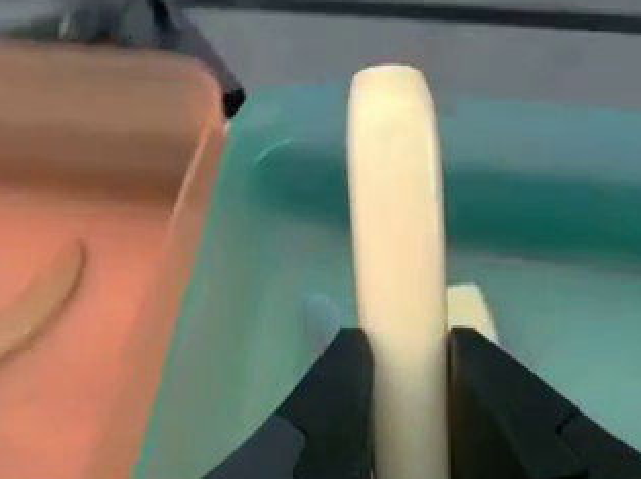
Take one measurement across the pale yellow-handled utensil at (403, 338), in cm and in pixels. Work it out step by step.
Actual span ≈ 1.2 cm
Edges: (368, 340), (447, 337)
Span in the image = √((447 - 368)² + (340 - 337)²) = 79 px
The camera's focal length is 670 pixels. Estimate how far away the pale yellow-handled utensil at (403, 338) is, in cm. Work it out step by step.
Distance from the camera = focal length · actual span / span in the image = 670 · 1.2 / 79 = 10.2 cm
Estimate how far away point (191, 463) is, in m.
0.188
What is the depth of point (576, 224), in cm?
23.2
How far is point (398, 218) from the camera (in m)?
0.100
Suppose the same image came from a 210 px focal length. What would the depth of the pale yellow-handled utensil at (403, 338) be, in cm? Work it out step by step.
Distance from the camera = focal length · actual span / span in the image = 210 · 1.2 / 79 = 3.2 cm
